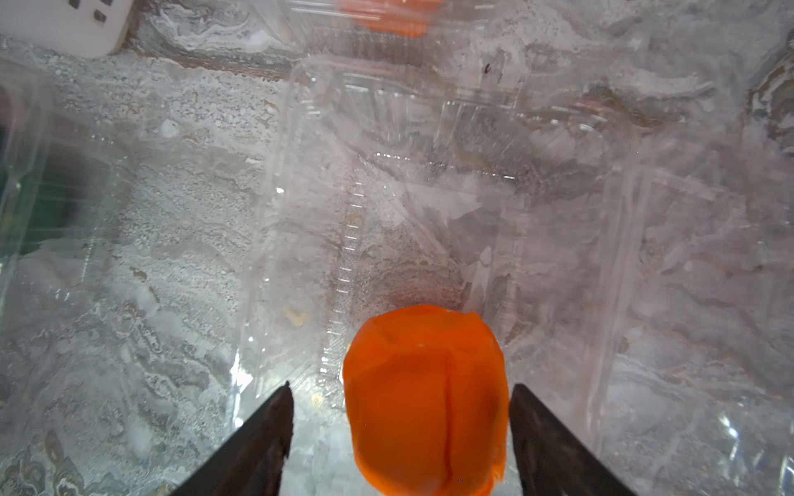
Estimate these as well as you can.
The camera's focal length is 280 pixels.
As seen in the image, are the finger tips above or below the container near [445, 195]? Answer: below
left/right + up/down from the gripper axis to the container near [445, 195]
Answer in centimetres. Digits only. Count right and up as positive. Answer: [+2.6, +4.1]
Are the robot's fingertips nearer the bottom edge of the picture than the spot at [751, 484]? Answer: no
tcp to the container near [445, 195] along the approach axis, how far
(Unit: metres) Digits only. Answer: 0.088
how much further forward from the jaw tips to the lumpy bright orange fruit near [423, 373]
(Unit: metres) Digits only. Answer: 0.007
